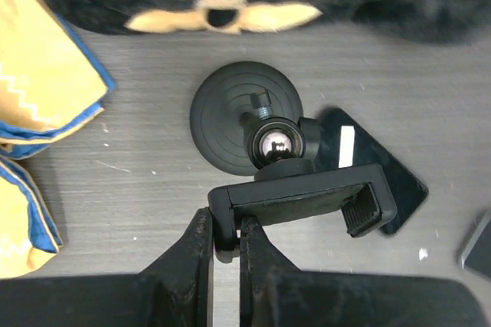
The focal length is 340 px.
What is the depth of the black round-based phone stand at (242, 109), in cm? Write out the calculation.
True size ≈ 11.2 cm
Edge pixels: (205, 157), (276, 69)
Size in the image = √((276 − 205)² + (157 − 69)²) = 113 px
Depth = focal length × true size ÷ size in the image = 340 × 11.2 ÷ 113 = 33.7 cm
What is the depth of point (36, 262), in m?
0.339
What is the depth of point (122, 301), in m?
0.033
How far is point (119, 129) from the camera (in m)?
0.351
